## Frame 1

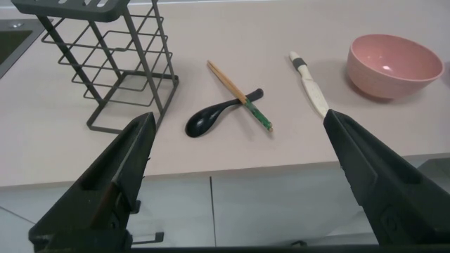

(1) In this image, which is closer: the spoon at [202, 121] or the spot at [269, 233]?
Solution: the spoon at [202, 121]
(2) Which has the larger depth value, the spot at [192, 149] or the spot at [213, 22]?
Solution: the spot at [213, 22]
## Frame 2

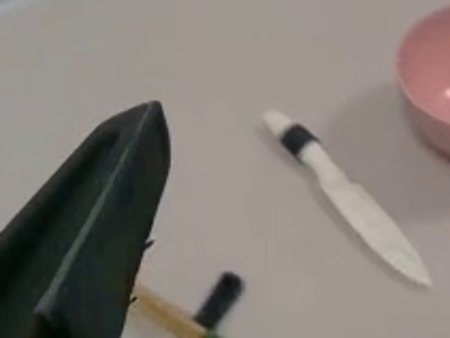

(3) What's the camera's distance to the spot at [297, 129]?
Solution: approx. 558 mm
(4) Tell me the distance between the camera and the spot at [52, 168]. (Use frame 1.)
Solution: approx. 341 mm
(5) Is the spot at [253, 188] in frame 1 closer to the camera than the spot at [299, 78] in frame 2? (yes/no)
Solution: yes
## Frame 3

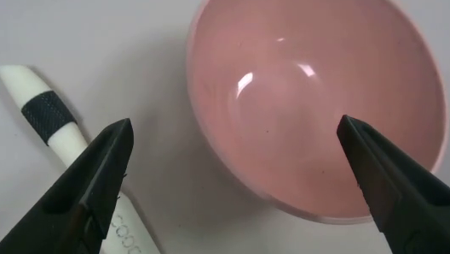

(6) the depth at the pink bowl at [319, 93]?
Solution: approx. 224 mm
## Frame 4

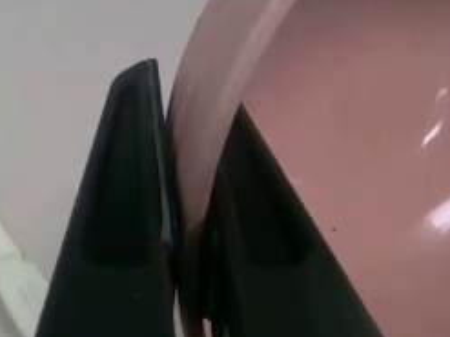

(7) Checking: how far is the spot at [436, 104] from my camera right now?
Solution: approx. 176 mm
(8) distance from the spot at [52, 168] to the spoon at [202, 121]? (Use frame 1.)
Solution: approx. 235 mm
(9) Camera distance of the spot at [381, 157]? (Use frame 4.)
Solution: approx. 174 mm
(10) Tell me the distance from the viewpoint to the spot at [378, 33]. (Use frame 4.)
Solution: approx. 160 mm
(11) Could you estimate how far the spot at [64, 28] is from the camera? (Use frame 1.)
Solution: approx. 605 mm
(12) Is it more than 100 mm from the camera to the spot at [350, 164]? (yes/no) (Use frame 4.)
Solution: yes
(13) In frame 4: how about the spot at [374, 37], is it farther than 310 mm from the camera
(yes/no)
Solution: no
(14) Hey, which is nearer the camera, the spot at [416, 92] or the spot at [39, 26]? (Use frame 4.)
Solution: the spot at [416, 92]
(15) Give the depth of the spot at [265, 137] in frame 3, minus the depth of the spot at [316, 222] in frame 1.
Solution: -495 mm
